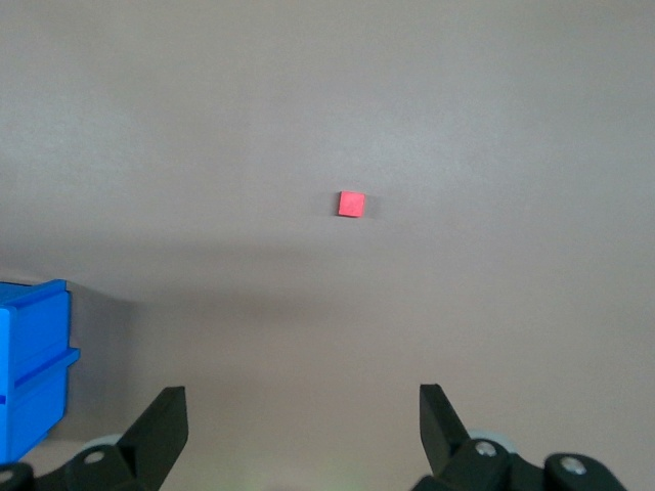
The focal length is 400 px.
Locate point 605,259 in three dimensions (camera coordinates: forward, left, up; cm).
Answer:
(62.2, -43.7, -1.9)

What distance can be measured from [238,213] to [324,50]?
0.28 m

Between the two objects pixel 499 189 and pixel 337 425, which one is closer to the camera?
pixel 499 189

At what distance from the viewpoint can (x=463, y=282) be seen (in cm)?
63.2

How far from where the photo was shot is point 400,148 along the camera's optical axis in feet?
1.99

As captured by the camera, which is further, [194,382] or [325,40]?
[194,382]

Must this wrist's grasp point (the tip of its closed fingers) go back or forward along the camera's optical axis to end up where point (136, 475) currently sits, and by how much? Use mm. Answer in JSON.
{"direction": "back", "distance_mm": 52}

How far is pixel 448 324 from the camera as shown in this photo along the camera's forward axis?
64.1cm

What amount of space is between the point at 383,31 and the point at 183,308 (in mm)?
532

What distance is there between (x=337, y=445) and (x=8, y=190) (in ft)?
2.23

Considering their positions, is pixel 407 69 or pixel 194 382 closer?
pixel 407 69

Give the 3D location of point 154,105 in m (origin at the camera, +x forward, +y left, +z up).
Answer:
(0.605, 0.271, 0.217)

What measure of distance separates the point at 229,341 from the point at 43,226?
0.35 meters

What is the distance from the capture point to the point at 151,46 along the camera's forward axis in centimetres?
59.4

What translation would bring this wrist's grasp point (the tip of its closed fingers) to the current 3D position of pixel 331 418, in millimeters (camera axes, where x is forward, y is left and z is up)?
(503, -13, -231)

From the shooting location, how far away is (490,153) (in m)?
0.60

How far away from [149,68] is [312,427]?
63.2 centimetres

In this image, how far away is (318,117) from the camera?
603 millimetres

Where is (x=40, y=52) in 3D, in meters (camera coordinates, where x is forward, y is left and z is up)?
(0.598, 0.441, 0.296)

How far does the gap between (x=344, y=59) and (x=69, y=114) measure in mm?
434

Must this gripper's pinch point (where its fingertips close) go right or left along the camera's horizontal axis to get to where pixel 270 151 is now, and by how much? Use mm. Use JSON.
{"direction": "left", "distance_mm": 81}

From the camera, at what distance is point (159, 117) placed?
1.991ft

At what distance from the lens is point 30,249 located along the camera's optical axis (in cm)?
63.8

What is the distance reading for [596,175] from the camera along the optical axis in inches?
23.84

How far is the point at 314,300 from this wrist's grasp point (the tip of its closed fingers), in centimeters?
47.8
